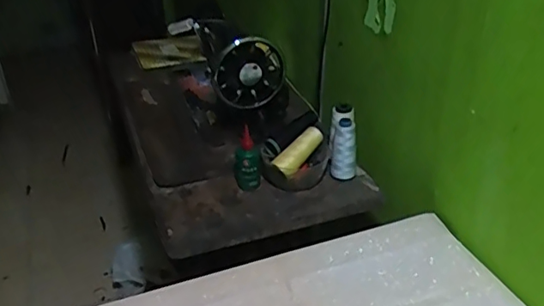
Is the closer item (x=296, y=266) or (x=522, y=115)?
(x=522, y=115)

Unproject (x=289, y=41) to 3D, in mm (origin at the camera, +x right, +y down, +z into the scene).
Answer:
(46, -288, 1443)

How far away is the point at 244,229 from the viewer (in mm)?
927

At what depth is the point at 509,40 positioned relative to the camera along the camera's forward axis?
2.303 feet

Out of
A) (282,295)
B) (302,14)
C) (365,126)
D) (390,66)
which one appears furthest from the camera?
(302,14)

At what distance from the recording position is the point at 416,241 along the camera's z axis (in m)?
0.865

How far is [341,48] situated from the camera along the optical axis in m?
1.191

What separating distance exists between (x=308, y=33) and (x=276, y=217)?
67.7 cm

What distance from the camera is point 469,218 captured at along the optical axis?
0.856 meters

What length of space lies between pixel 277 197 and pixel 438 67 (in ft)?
1.147

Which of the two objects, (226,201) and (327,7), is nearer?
(226,201)

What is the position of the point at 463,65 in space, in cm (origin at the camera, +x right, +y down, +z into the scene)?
(27.7, -12.6, 80.4)

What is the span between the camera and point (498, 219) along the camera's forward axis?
786mm

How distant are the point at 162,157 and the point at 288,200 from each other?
46.8cm

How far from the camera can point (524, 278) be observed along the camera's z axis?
0.754 meters

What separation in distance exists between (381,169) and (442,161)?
7.96 inches

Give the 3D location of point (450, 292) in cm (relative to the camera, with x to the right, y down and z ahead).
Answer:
(24.9, 19.5, 77.9)

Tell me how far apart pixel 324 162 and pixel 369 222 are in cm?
14.4

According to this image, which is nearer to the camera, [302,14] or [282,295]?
[282,295]

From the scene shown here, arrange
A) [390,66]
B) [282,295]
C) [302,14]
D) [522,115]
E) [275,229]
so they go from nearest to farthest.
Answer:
[522,115] < [282,295] < [275,229] < [390,66] < [302,14]

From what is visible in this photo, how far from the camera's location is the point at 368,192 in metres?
1.004

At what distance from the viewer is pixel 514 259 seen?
0.771 metres

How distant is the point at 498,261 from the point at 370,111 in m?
0.417
